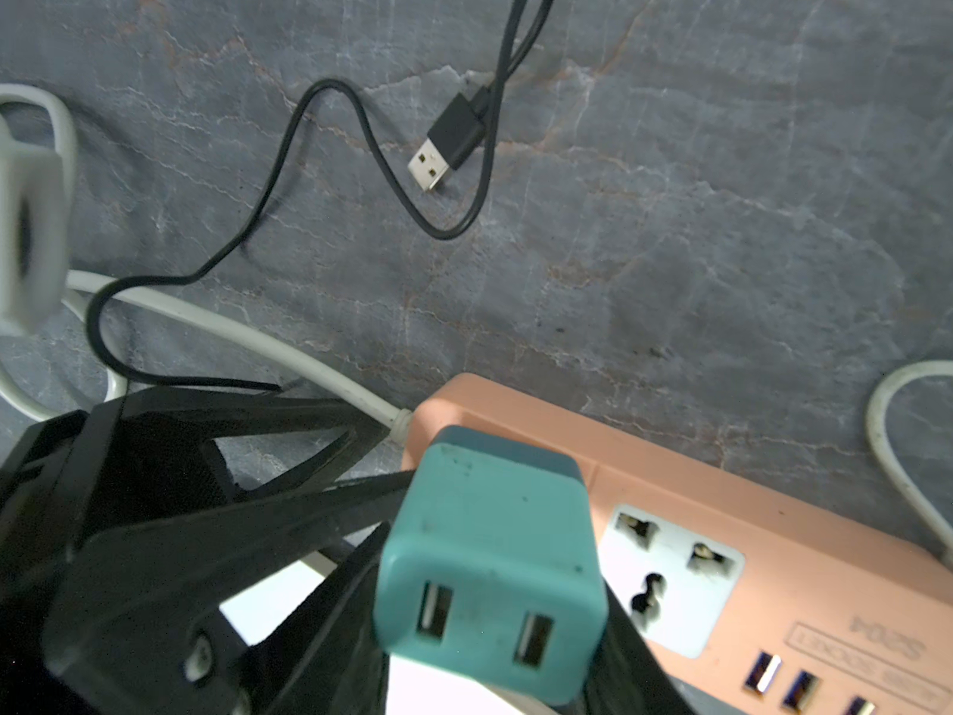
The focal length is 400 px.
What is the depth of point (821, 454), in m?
0.119
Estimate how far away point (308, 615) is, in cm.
10.2
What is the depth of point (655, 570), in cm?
10.8
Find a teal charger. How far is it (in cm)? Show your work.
Position in the image: (490, 604)
Endpoints: (392, 527), (605, 595)
Apparent size = √((605 - 392)² + (595 - 527)²) = 224 px
Actual size ≈ 4.0 cm
Depth = focal length × actual size / apparent size = 400 × 4.0 / 224 = 7.1 cm
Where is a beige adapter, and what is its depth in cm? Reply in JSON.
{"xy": [800, 614], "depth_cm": 10.1}
